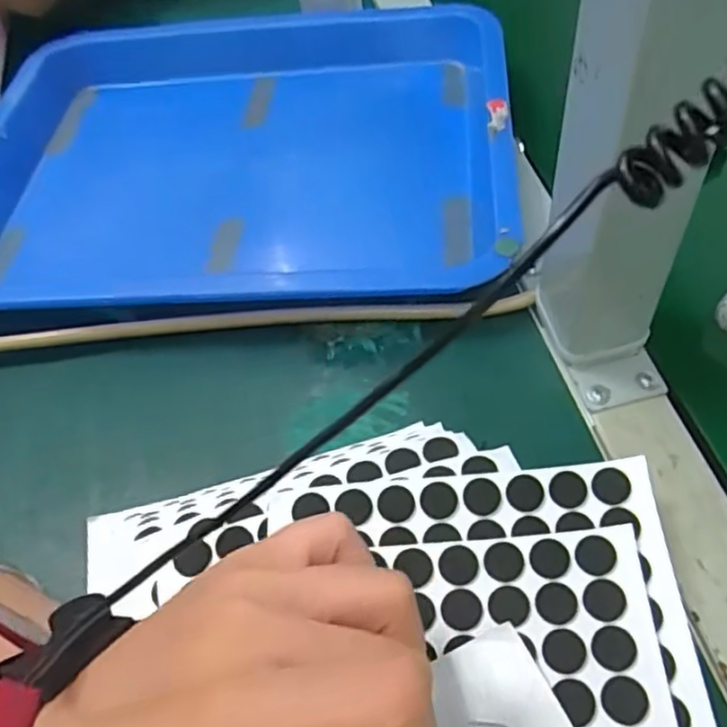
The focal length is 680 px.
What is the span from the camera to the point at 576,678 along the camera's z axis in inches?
8.61

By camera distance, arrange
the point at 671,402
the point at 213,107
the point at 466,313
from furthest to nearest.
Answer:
the point at 213,107, the point at 466,313, the point at 671,402

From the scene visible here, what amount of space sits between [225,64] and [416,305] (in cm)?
27.1

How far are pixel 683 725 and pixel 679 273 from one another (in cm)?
68.6

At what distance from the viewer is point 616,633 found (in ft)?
0.74

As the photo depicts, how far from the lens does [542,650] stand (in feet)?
0.74

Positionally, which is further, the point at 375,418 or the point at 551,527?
the point at 375,418

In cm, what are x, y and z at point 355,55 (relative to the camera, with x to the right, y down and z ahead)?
(-0.4, -21.8, 49.6)

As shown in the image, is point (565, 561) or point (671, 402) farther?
point (671, 402)

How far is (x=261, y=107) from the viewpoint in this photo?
1.651 feet

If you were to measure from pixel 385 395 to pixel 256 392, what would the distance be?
6.3 cm

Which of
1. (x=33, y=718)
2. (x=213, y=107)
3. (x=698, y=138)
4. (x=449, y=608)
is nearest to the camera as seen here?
(x=698, y=138)

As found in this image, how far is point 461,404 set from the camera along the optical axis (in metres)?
0.32

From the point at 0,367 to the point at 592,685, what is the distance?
0.33 m

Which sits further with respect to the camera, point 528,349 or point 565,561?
point 528,349

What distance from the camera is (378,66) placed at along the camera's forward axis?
1.628ft

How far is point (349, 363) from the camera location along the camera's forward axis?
343 mm

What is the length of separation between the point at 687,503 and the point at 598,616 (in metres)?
0.07

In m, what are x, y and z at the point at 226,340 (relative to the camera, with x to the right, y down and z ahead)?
(-0.070, -0.012, 0.363)

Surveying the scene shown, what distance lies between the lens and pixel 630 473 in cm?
25.9

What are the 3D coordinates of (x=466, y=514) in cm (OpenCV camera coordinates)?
(4.1, 5.9, 26.0)

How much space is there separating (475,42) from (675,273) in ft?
1.47

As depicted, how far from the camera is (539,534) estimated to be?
0.827 feet
